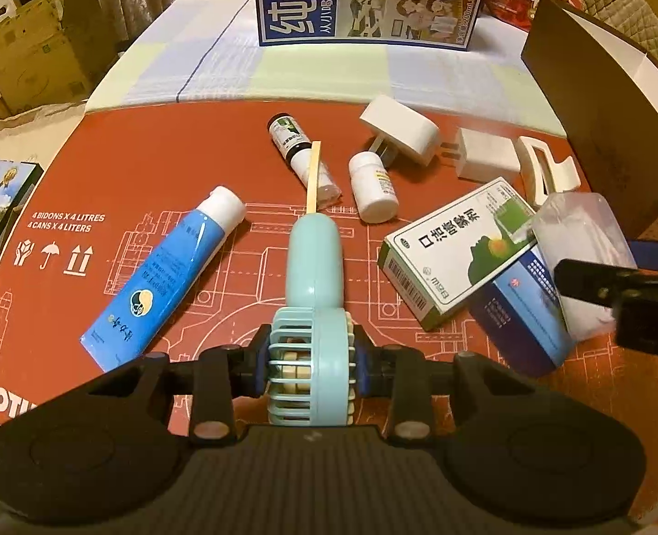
Input: Please determine how far apart the red cardboard sheet at (138, 150) and the dropper bottle at (294, 150) are. (Unit: cm) Roughly is fine. Don't use digits.
Output: fifteen centimetres
Input: how far away is the dropper bottle at (294, 150) from the camera in this shot
(Unit: cm) Roughly is fine. Don't use digits.
Output: twenty-four centimetres
Input: Tell me how far into the scene the blue tube at (161, 278) sits, measured from the camera. (Unit: cm) Roughly is fine. Don't use digits.
Output: nineteen centimetres
Input: Looking from the camera, how much further away is the wooden stick at (313, 177) than the blue carton at (524, 319), in cm? Roughly is fine. Don't use digits.
Output: five centimetres
Input: Estimate how far from the lens the white pill bottle at (372, 186) is. (Unit: cm) Roughly is fine. Don't use digits.
Output: twenty-two centimetres
Input: Are the camera and the point at (231, 173) separated by more than 42 centimetres? Reply YES or NO.
Output: NO
Input: Can you measure the point at (205, 412) to the point at (338, 138), in cm? Roughly is fine. Don't use digits.
Output: twenty-five centimetres
Input: I'd like to know the distance between the blue carton at (524, 319) and the point at (299, 342). (Unit: cm) Roughly is fine. Don't use digits.
Output: twelve centimetres
